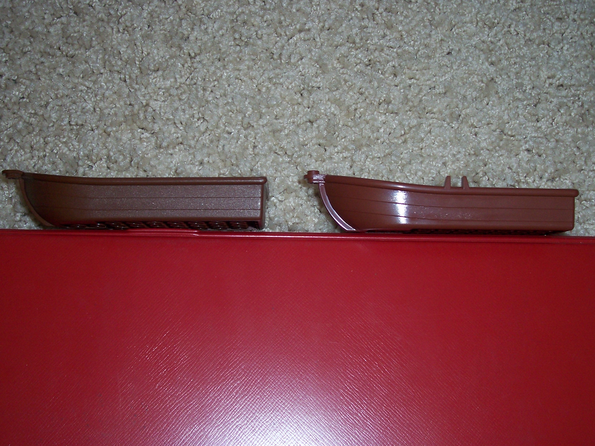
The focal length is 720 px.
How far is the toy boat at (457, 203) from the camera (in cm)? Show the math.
Opposite edges: (323, 199), (574, 211)
Actual span ≈ 10.5 cm
Apparent span = √((574 - 323)² + (211 - 199)²) = 251 px
Depth = focal length × actual span / apparent span = 720 × 10.5 / 251 = 30.1 cm
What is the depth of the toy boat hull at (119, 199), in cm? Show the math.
Opposite edges: (24, 199), (264, 205)
Actual span ≈ 9.6 cm
Apparent span = √((264 - 24)² + (205 - 199)²) = 240 px
Depth = focal length × actual span / apparent span = 720 × 9.6 / 240 = 28.8 cm
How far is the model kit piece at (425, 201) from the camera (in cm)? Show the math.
Opposite edges: (322, 200), (574, 212)
Actual span ≈ 10.5 cm
Apparent span = √((574 - 322)² + (212 - 200)²) = 252 px
Depth = focal length × actual span / apparent span = 720 × 10.5 / 252 = 30.0 cm
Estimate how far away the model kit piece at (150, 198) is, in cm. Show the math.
Opposite edges: (23, 198), (263, 205)
Actual span ≈ 9.6 cm
Apparent span = √((263 - 23)² + (205 - 198)²) = 240 px
Depth = focal length × actual span / apparent span = 720 × 9.6 / 240 = 28.8 cm
